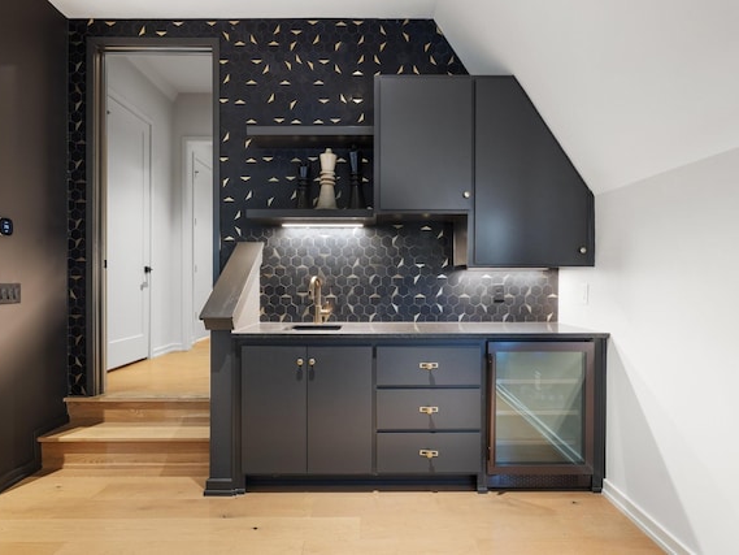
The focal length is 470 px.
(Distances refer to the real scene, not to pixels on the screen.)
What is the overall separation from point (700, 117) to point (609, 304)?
1.08 m

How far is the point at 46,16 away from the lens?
2.93m

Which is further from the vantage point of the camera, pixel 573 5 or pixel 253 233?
pixel 253 233

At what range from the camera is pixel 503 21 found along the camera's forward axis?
2.41 meters

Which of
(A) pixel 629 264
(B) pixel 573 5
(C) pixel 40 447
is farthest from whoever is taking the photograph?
(C) pixel 40 447

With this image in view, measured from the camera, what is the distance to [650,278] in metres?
2.16

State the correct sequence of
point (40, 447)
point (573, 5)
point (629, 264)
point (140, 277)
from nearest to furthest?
point (573, 5) < point (629, 264) < point (40, 447) < point (140, 277)

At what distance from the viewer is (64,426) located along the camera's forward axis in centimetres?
302

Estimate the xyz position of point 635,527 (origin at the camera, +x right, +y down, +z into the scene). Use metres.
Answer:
(1.26, 1.18, 2.19)

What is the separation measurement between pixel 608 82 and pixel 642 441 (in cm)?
166

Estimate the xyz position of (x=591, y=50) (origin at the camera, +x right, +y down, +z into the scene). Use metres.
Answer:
(0.96, -0.98, 2.00)

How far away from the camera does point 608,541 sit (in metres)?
2.07

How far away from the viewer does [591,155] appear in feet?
7.99

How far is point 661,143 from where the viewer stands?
1958 millimetres

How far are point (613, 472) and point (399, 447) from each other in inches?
44.8

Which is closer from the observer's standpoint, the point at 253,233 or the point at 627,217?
the point at 627,217

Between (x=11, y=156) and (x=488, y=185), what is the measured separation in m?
2.69

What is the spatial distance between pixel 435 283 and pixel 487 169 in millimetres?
820

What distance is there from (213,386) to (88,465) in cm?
108

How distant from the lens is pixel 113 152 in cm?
414

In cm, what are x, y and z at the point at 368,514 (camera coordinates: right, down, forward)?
(-1, 117, 230)

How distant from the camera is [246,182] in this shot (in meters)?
3.10

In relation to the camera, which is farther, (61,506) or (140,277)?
(140,277)
